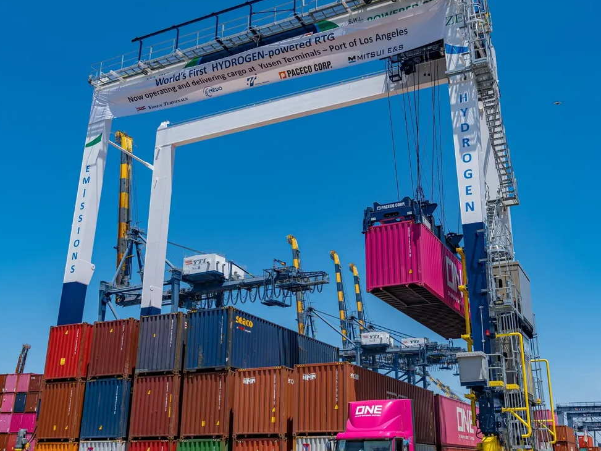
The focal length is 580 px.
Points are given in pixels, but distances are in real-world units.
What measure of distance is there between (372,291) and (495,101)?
9483 millimetres

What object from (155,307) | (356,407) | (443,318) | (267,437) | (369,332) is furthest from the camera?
(369,332)

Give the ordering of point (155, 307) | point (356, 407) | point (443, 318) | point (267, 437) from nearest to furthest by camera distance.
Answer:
point (356, 407) → point (267, 437) → point (443, 318) → point (155, 307)

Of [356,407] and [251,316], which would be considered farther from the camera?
[251,316]

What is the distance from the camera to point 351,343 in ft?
248

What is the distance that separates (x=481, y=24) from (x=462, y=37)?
52.8 inches

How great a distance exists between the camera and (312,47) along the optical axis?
79.6 feet

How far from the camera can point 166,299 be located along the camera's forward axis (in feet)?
149

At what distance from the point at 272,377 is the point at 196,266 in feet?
85.5

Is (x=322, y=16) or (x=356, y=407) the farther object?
(x=322, y=16)

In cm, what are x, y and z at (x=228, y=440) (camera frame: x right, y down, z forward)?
(-231, 693, 1871)

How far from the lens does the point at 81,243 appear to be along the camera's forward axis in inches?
1057

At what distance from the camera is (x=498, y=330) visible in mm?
18054

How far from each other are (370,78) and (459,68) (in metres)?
3.92

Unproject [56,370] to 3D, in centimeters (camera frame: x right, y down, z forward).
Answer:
(-916, 550, 2240)

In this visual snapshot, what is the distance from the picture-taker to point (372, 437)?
1326 cm

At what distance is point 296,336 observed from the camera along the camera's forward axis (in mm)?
22717

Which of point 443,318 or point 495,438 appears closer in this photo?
point 495,438

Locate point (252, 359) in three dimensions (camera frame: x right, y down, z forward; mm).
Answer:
(-1653, 4674, 20234)

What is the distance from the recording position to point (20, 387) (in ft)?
168

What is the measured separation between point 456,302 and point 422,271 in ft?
12.7

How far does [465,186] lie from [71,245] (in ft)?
58.5

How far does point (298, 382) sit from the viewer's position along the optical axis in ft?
59.6
